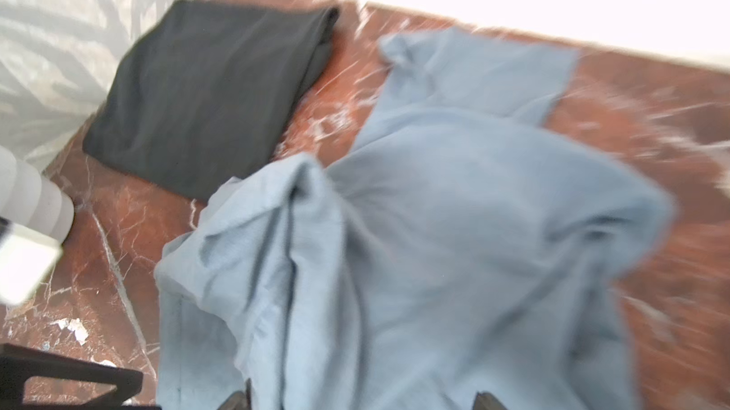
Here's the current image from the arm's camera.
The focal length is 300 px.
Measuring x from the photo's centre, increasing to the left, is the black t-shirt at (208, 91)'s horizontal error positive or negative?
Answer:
Positive.
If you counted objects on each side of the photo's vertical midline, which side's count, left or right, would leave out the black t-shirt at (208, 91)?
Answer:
Right.
